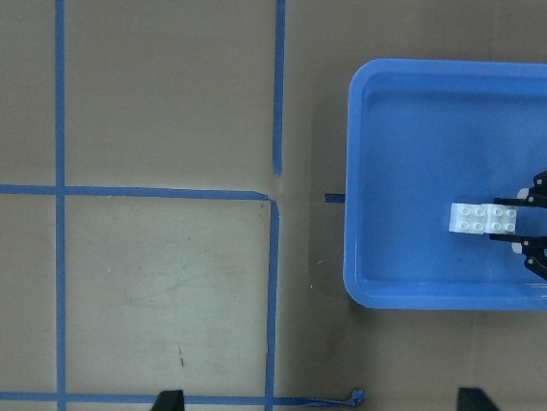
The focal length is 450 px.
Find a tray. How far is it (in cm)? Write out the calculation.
Pixel: (445, 132)
Edge pixels: (468, 308), (471, 62)
Apparent span = √((471 − 468)² + (308 − 62)²) = 246 px
Actual span ≈ 26.3 cm
Distance from the camera = focal length × actual span / apparent span = 450 × 26.3 / 246 = 48.1 cm
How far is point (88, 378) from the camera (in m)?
0.518
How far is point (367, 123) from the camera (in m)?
0.502
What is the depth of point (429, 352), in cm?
52.7
